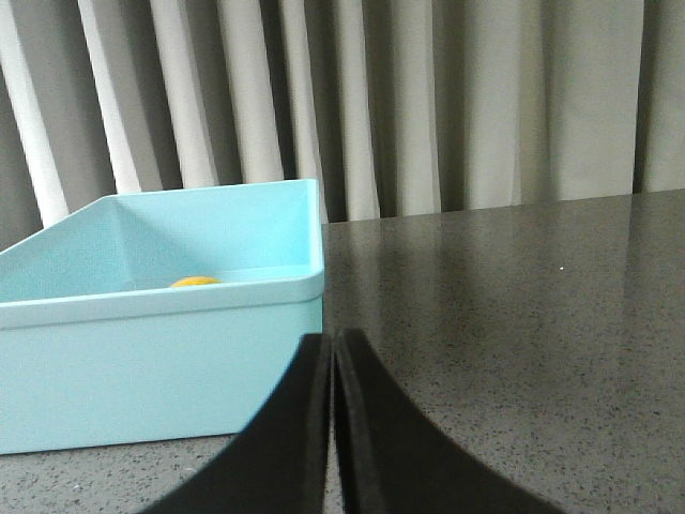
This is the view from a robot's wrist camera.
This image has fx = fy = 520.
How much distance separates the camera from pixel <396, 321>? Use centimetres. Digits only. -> 45.8
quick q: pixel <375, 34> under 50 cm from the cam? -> no
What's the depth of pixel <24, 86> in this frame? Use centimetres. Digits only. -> 69.6
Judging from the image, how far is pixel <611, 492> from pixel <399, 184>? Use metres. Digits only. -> 0.570
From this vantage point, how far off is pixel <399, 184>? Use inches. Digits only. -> 31.2
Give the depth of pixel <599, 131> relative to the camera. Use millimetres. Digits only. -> 778
